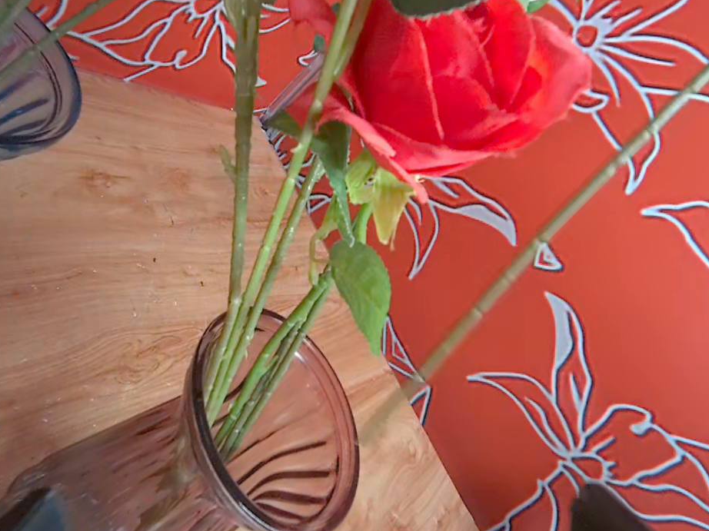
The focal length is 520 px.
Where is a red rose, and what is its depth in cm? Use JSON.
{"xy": [458, 82], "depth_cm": 12.2}
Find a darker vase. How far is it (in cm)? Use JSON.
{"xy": [151, 495], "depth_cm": 23.6}
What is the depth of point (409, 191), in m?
0.154
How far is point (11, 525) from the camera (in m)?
0.080
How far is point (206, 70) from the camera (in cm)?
76.0
